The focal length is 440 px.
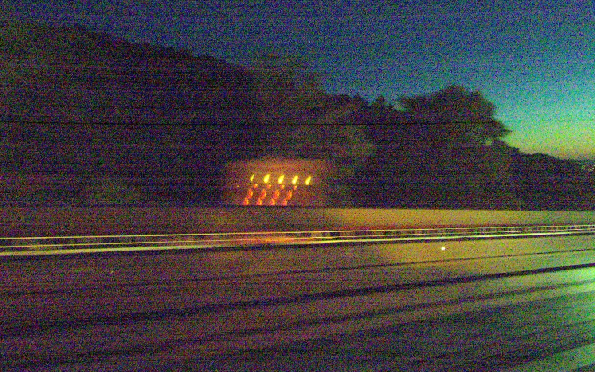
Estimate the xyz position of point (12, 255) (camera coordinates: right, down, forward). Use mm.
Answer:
(-1565, 366, 2252)

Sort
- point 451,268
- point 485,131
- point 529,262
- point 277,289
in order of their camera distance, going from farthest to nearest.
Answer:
point 485,131
point 529,262
point 451,268
point 277,289

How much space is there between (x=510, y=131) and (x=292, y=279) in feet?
213

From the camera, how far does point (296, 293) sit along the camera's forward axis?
3387mm

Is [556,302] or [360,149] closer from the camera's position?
[556,302]

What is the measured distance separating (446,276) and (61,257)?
3512 millimetres

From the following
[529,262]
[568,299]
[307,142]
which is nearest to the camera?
[529,262]

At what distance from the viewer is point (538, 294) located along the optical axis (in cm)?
531

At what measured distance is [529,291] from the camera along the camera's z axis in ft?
17.4

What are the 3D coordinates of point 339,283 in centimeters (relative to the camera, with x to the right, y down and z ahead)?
(35, 78, 365)

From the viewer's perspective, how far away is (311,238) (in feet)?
11.9

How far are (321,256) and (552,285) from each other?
3.58 meters

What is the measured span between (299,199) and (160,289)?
6047mm

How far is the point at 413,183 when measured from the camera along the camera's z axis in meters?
57.4

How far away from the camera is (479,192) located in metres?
56.1

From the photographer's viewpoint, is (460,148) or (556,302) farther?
(460,148)

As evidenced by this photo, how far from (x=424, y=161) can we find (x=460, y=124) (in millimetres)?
6046

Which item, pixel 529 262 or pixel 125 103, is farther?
pixel 125 103

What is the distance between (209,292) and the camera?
2.98 m

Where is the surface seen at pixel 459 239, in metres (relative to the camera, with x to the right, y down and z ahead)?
(1.67, 0.54, 4.68)

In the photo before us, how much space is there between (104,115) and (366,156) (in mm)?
28763

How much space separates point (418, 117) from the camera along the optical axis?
188ft

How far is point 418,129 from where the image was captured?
2254 inches
